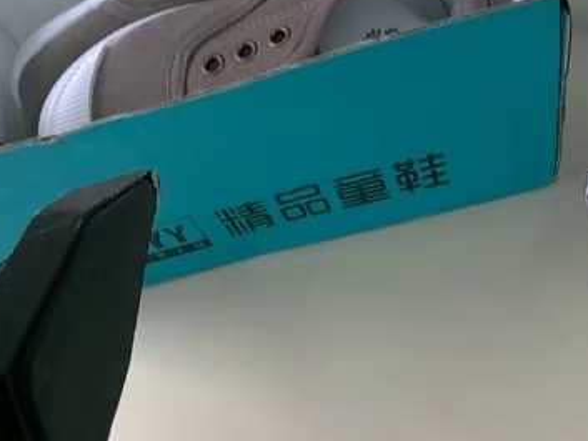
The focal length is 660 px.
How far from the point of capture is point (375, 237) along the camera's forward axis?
241mm

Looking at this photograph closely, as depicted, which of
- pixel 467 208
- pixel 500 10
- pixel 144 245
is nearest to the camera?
pixel 144 245

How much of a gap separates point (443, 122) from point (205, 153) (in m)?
0.072

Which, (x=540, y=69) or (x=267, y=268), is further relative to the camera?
(x=267, y=268)

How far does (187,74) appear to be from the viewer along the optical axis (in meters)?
0.237

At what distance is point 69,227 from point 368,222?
16.8cm

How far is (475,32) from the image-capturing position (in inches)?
6.54

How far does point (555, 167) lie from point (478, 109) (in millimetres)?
46

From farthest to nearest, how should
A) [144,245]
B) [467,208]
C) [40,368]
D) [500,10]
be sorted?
[467,208], [500,10], [144,245], [40,368]

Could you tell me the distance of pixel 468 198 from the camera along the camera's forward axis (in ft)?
0.755

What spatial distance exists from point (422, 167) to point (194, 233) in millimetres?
83

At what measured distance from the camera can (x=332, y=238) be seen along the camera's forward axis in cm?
24.6

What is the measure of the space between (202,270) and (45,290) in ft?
0.616

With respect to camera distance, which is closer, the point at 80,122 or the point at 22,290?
the point at 22,290

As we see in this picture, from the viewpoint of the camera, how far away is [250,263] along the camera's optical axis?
0.827ft

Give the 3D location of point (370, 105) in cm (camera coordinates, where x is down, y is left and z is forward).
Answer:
(-3.3, -2.2, 18.7)

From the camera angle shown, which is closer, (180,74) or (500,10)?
(500,10)

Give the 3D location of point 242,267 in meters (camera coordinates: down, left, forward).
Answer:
(0.017, 0.019, 0.252)

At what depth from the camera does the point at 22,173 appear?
0.655 feet

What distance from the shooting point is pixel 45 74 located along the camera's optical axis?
0.931 feet

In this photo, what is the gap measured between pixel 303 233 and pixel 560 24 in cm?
11.4

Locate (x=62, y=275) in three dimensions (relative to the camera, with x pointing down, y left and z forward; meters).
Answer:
(0.006, 0.024, 0.070)

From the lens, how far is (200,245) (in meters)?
0.241
